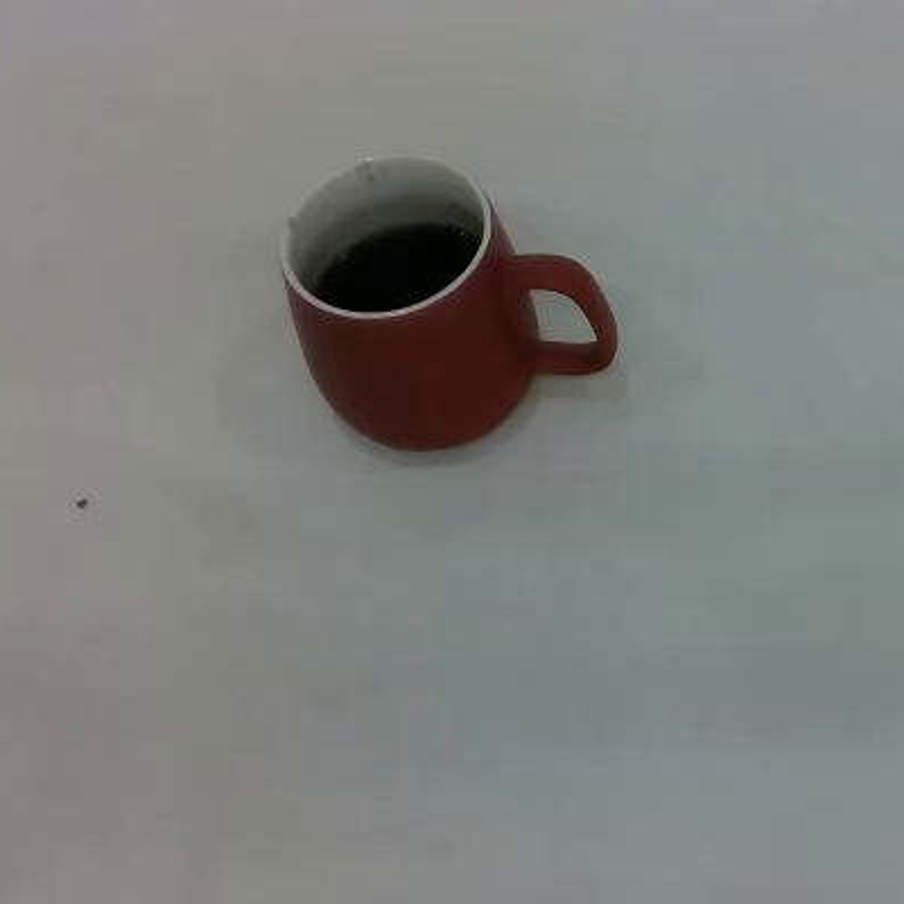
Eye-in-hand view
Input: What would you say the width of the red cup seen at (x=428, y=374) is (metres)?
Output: Close to 0.092 m.
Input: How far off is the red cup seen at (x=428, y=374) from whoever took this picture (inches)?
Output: Its depth is about 20.7 in.
